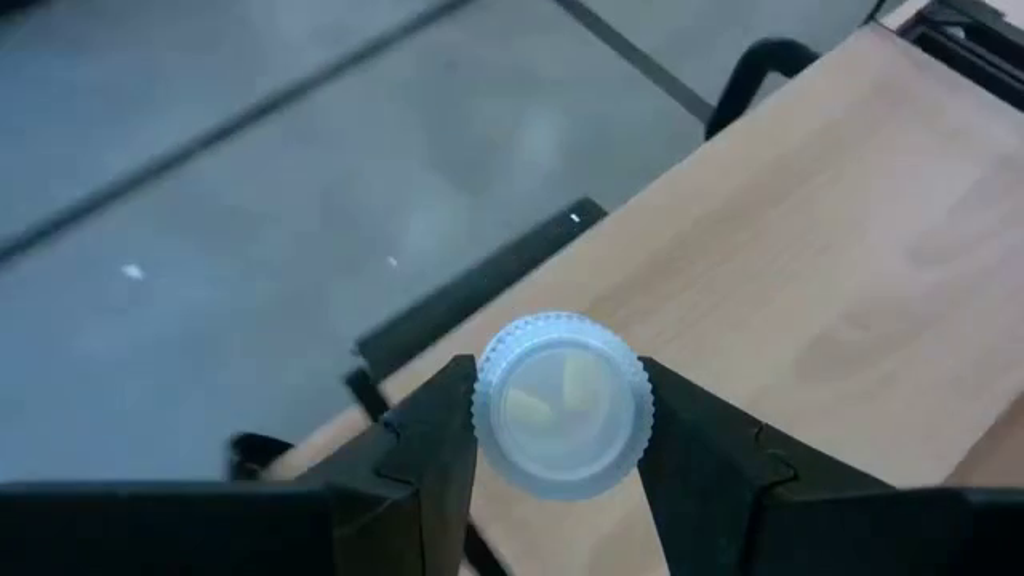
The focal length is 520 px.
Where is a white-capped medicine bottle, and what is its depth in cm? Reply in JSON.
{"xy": [562, 402], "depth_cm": 8.9}
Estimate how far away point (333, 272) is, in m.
1.38
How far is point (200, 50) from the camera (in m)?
1.70
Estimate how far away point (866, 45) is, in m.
0.33
